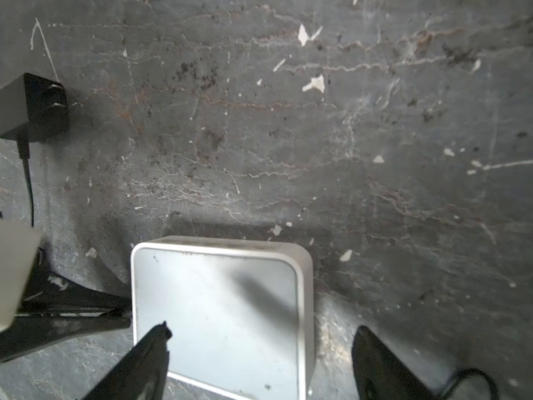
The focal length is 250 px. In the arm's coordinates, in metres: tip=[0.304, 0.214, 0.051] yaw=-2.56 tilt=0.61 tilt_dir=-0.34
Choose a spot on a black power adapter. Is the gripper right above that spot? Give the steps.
Black power adapter: at (30, 106)
Where the gripper would land: (274, 316)
Error right in the image ~ -0.183 m
Error up in the image ~ 0.112 m
Image right, in the arm's axes = (cos(yaw), sin(yaw)) = (cos(-2.56), sin(-2.56)) = (-0.836, -0.549)
Image up, in the arm's axes = (-sin(yaw), cos(yaw)) = (0.549, -0.836)
Move = error right * image right + error up * image up = -0.183 * (-0.836, -0.549) + 0.112 * (0.549, -0.836) = (0.214, 0.007) m
Goal = tip + move = (0.304, 0.214) + (0.214, 0.007) = (0.518, 0.221) m
Distance to move = sqrt(0.214**2 + 0.007**2) = 0.214 m
Lined up (within 0.02 m)? 0.214 >= 0.02, so no
